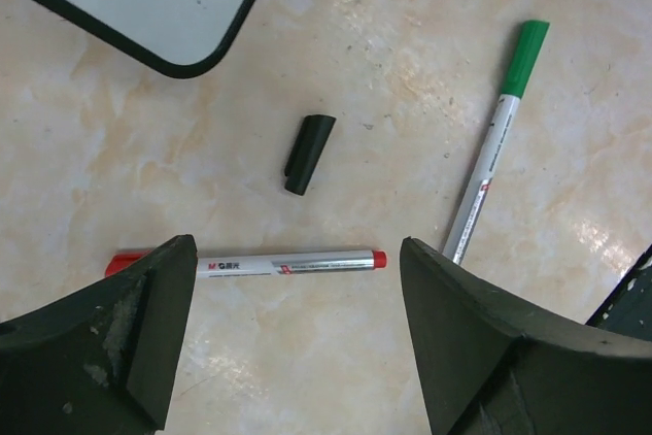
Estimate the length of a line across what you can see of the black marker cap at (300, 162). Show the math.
Actual span ≈ 3.9 cm
Edges: (289, 190), (321, 116)
Apparent span = √((321 − 289)² + (190 − 116)²) = 81 px
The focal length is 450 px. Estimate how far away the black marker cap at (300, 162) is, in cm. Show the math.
Depth = focal length × actual span / apparent span = 450 × 3.9 / 81 = 21.7 cm
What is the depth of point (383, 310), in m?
0.245
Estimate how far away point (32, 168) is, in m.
0.213
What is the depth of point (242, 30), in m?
0.216
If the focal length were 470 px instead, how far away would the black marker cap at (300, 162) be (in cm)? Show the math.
Depth = focal length × actual span / apparent span = 470 × 3.9 / 81 = 22.6 cm
